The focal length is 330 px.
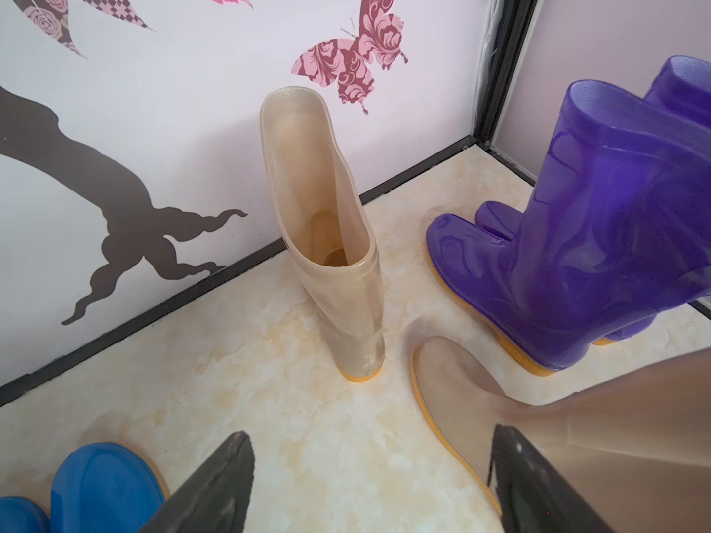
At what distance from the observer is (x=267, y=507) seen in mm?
336

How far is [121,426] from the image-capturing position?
0.381m

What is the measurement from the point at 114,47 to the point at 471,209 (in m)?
0.480

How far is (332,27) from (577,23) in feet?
1.187

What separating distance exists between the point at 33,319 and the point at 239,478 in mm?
472

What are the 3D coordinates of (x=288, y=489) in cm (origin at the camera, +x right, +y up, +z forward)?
(-6.8, -21.3, 34.3)

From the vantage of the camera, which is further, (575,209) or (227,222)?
(227,222)

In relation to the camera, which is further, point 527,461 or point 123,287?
point 123,287

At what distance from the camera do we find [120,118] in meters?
0.334

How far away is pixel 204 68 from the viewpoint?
0.348 m

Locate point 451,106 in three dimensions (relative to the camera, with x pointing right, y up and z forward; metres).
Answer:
(0.179, 0.278, 0.607)

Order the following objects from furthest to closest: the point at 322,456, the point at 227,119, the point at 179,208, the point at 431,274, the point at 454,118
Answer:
the point at 454,118
the point at 431,274
the point at 179,208
the point at 227,119
the point at 322,456

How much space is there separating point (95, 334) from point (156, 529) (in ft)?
1.690

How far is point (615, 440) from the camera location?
0.199m

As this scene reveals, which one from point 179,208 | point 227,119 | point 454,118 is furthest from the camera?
point 454,118

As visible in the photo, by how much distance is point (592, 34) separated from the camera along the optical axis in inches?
18.04

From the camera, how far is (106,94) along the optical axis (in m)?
0.315

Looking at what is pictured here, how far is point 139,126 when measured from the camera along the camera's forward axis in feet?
1.142

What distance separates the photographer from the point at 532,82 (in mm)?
563

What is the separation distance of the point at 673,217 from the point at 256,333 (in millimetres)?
426

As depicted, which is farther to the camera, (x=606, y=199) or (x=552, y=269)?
(x=552, y=269)

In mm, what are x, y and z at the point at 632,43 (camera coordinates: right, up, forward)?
(370, 278, 425)

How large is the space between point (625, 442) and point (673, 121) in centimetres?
20.2
